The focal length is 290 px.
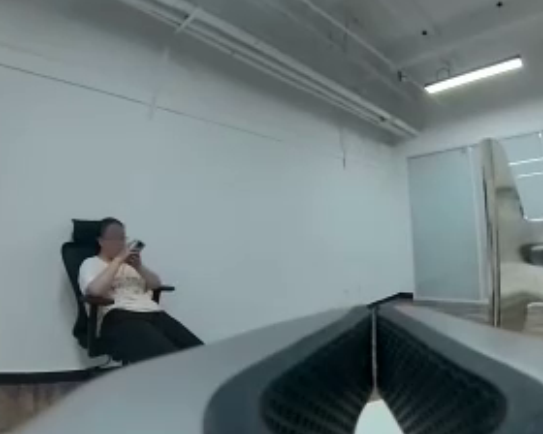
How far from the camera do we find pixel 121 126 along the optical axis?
222.9 centimetres

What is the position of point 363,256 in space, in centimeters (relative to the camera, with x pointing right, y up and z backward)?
(121.1, -56.4, -384.1)

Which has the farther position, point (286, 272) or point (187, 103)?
point (286, 272)

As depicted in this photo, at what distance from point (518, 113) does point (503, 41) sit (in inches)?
41.32

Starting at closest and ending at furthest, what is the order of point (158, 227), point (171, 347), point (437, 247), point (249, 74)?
point (171, 347), point (158, 227), point (249, 74), point (437, 247)

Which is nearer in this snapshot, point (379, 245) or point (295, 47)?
point (295, 47)

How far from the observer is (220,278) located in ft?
8.847

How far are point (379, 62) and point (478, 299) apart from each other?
368.1 centimetres

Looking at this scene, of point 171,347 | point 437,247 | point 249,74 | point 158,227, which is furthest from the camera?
point 437,247

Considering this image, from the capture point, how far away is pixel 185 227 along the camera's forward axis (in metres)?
2.531

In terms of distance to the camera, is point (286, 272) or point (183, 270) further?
point (286, 272)

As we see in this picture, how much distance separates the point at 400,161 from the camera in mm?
4490

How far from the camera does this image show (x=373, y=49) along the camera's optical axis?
2.458m

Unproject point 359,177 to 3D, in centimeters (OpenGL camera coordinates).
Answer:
(119.8, 54.2, -389.5)

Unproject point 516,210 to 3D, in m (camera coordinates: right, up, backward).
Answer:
(0.160, -0.001, -0.149)

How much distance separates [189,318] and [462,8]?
167.72 inches

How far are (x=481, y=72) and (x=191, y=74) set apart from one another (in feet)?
9.730

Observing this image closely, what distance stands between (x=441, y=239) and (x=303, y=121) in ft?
8.884

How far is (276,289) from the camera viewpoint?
3028 mm

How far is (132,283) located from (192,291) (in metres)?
0.670

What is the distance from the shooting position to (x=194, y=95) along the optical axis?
2.583 m

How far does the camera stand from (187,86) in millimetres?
2539

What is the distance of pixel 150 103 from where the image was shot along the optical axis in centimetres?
235.5
